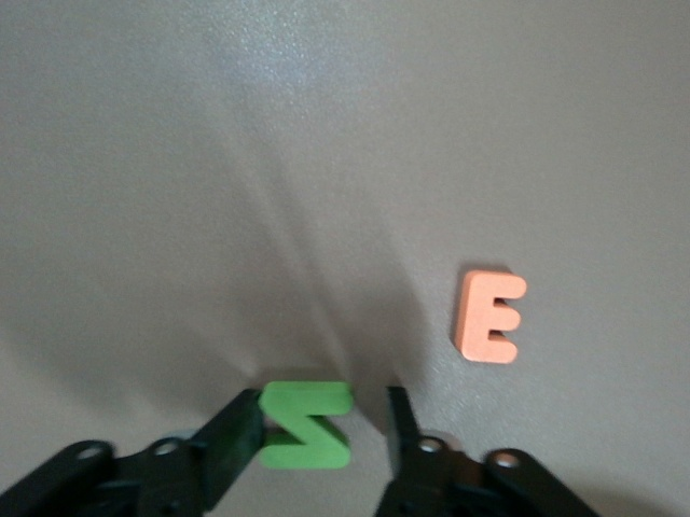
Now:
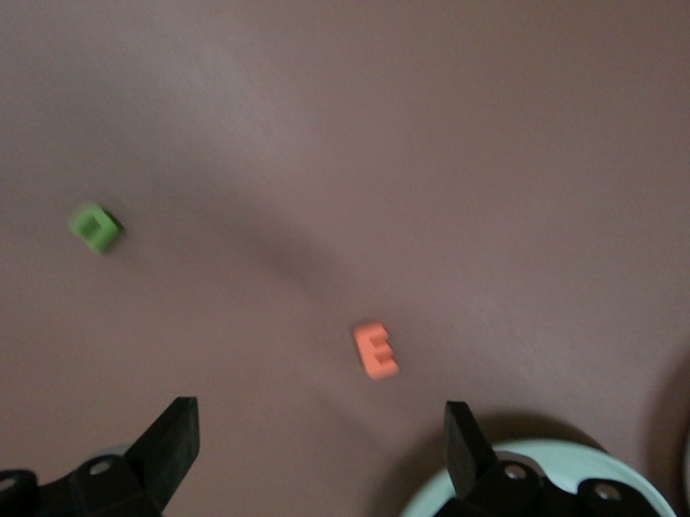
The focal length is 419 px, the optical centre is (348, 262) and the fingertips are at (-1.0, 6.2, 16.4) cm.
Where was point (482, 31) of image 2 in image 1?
out of view
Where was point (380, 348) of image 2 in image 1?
[502, 315]
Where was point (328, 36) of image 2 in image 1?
out of view
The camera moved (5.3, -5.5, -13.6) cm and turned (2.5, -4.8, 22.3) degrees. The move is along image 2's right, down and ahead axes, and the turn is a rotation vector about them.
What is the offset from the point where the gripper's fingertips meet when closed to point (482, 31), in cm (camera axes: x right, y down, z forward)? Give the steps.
In image 1: out of view, so can't triangulate
Depth ≈ 26.8 cm
Right of the camera ≈ 8.7 cm
Down from the camera ≈ -15.0 cm
Offset = (right, down, depth) - fingertips = (8.7, -15.0, 26.8) - (-1.0, 6.2, 16.4) = (9.7, -21.2, 10.4) cm
If I closed now, would that point be between the fingertips? no
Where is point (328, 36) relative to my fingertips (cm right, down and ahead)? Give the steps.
In image 1: out of view, so can't triangulate
Depth ≈ 26.7 cm
Right of the camera ≈ -1.3 cm
Down from the camera ≈ -14.6 cm
Offset = (right, down, depth) - fingertips = (-1.3, -14.6, 26.7) - (-1.0, 6.2, 16.4) = (-0.3, -20.8, 10.3) cm
If I closed now, would that point be between the fingertips? no
